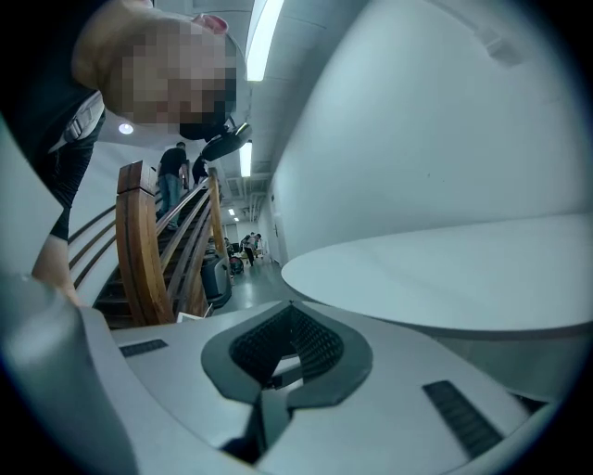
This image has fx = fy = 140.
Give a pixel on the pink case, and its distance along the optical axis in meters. I don't see a pink case.
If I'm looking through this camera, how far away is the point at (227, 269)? Close to 2.16 m.
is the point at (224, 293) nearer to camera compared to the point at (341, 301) no
